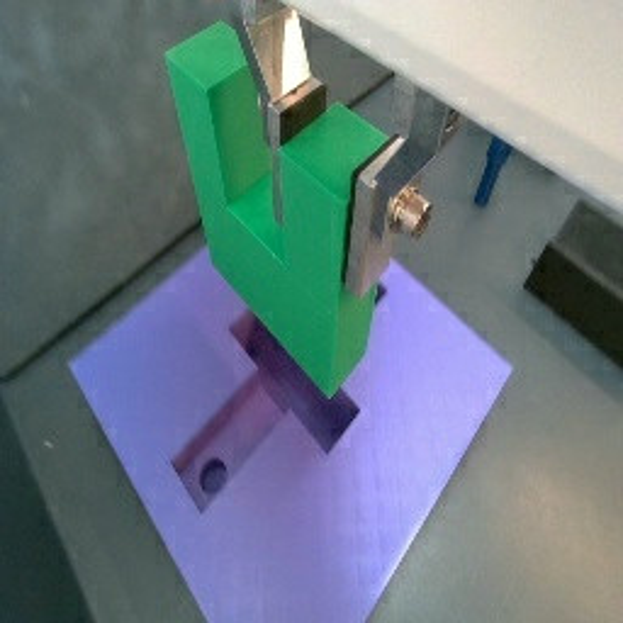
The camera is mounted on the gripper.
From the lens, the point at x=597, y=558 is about 10.6in away.
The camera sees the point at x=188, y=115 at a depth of 6.9in.
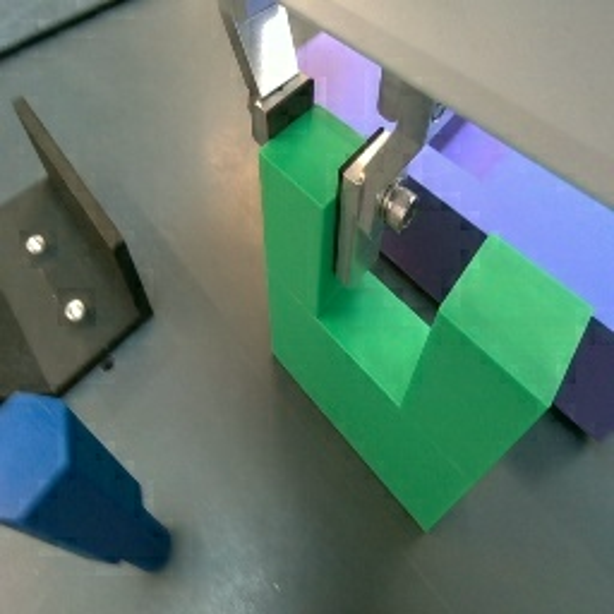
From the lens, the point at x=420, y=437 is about 5.6in away.
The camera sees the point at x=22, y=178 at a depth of 10.3in.
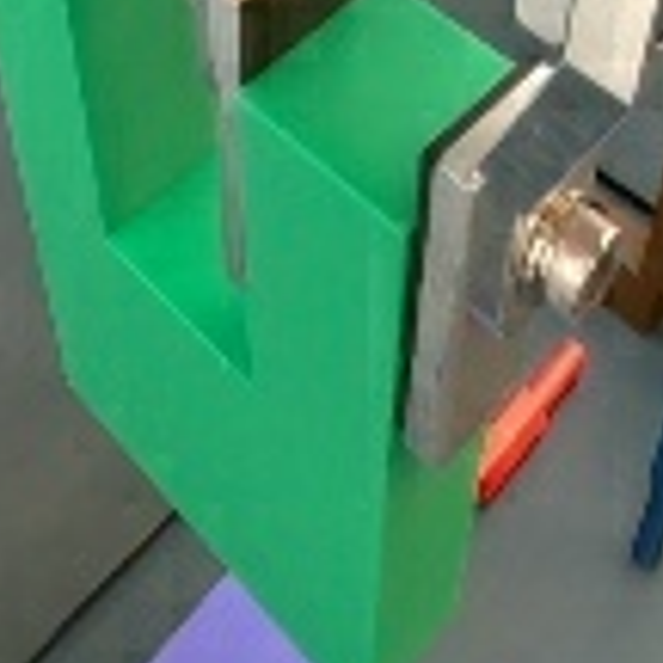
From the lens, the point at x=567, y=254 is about 4.8in away.
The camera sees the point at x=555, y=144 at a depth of 4.8in.
